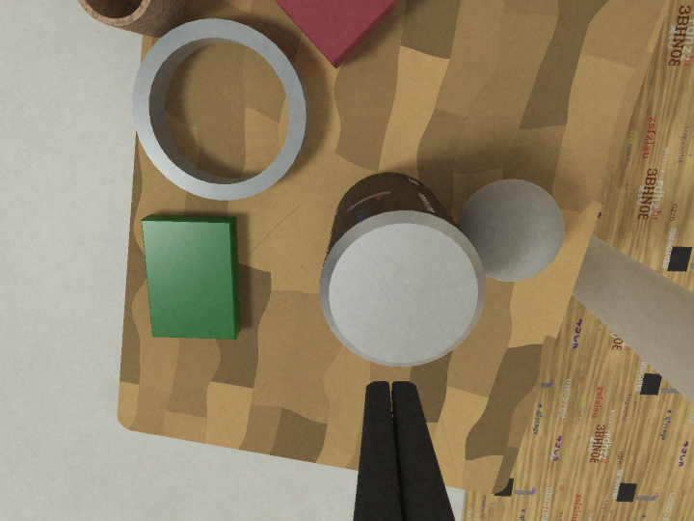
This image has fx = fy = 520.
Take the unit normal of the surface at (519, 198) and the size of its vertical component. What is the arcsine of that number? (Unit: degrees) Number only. 40
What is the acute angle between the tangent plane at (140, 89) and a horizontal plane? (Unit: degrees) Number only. 0
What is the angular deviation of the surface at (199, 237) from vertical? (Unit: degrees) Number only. 90
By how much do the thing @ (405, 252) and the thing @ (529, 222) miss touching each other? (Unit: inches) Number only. 0.2
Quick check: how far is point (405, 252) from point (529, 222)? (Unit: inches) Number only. 3.8
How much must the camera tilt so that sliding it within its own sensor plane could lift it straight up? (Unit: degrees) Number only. 73
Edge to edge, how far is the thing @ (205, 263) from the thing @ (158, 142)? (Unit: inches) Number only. 0.6
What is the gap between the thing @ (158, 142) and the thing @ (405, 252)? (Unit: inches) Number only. 1.4
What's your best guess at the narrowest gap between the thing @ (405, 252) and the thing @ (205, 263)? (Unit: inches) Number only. 2.4
